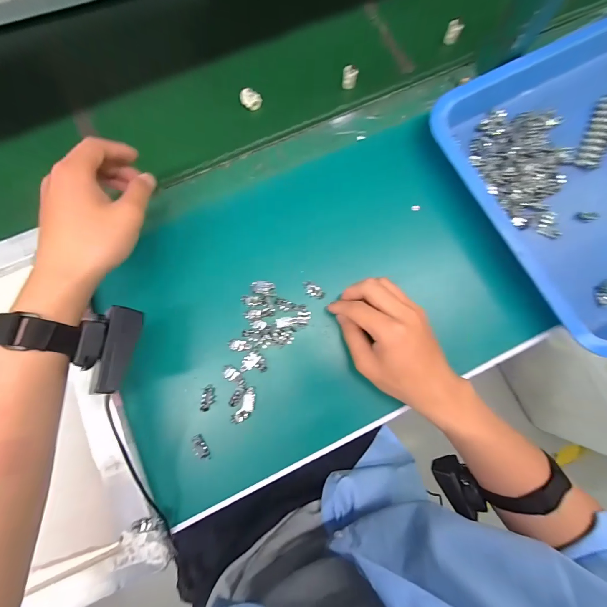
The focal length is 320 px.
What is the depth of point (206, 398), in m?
0.331
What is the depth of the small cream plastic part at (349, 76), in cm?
39.9
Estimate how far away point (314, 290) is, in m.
0.353
